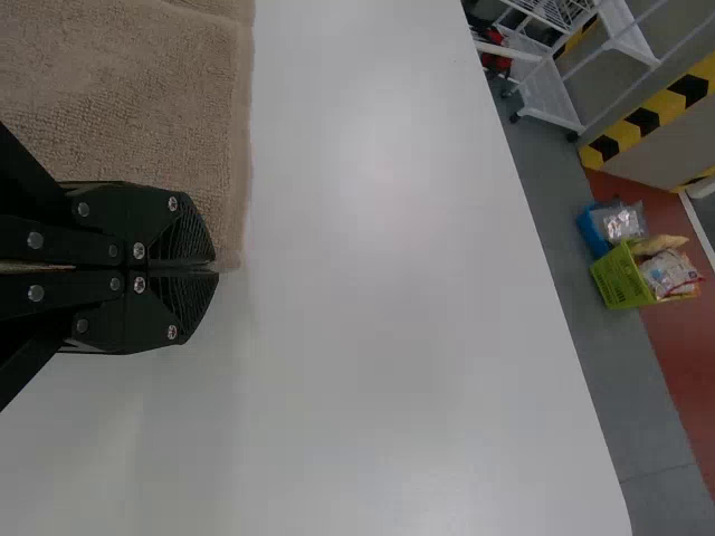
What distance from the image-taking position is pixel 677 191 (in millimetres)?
2477

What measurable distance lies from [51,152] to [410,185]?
0.199 meters

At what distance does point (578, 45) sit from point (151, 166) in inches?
94.52

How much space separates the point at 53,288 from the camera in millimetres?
103

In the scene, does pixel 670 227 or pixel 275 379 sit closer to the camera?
pixel 275 379

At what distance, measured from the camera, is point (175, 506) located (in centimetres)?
16.6

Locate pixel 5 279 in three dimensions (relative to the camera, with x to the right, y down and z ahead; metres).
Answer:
(-0.076, 0.003, 0.092)

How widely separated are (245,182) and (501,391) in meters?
0.189

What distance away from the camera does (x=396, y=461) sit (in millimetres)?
212

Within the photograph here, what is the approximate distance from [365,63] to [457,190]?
12.0 centimetres

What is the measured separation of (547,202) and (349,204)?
1.770 m

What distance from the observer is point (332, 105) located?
11.60 inches

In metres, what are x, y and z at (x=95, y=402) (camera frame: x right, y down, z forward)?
(-0.103, 0.053, 0.168)

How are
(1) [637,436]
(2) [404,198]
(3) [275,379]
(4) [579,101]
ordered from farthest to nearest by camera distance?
1. (4) [579,101]
2. (1) [637,436]
3. (2) [404,198]
4. (3) [275,379]

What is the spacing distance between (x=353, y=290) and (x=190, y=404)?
100mm

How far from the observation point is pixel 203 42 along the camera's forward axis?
0.258 m

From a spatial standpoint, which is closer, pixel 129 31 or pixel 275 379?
pixel 275 379

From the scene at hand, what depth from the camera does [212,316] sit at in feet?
0.658

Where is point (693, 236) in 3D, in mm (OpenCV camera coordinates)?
(1795, -159, 2366)

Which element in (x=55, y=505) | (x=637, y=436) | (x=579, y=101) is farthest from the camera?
(x=579, y=101)

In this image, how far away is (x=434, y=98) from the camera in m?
0.351

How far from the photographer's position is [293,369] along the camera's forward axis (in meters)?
0.208

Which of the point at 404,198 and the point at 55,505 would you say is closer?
the point at 55,505
